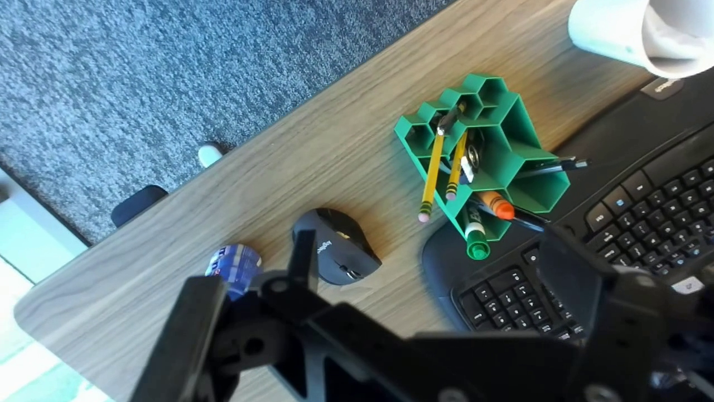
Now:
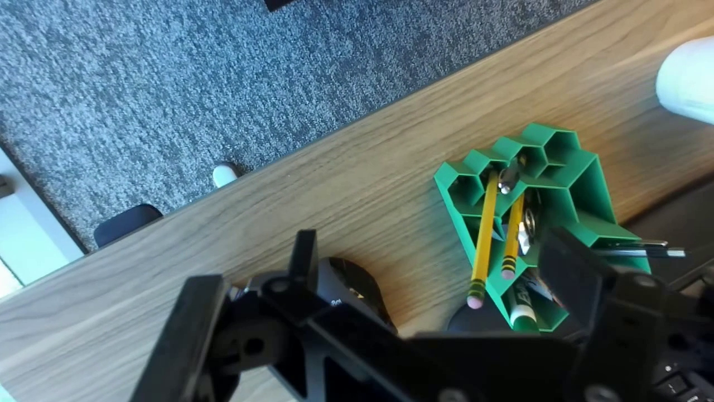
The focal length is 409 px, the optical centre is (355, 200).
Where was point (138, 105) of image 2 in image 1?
[114, 97]
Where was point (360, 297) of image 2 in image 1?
[347, 237]
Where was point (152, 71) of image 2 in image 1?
[123, 62]
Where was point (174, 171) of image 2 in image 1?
[161, 157]
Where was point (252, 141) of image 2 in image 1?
[231, 118]
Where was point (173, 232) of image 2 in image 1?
[180, 205]
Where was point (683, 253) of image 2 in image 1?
[585, 164]
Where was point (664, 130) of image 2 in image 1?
[580, 66]
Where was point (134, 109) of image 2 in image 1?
[112, 102]
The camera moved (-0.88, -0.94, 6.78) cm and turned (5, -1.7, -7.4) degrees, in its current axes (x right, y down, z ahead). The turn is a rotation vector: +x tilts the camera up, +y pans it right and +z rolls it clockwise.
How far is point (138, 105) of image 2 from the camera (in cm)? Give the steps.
Match in image 1: (114, 97)
Lens distortion: small
Corrected for the turn = (114, 97) rotated by (-5, 1.7, 7.4) degrees = (147, 107)
Parallax in x = 147 - 138 = 9 px, too small to triangulate
Depth by eye ≈ 106.2 cm
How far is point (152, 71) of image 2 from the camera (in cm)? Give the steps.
Match in image 1: (123, 62)
Lens distortion: small
Corrected for the turn = (123, 62) rotated by (-5, 1.7, 7.4) degrees = (161, 76)
Parallax in x = 161 - 152 = 9 px, too small to triangulate
Depth by eye ≈ 103.7 cm
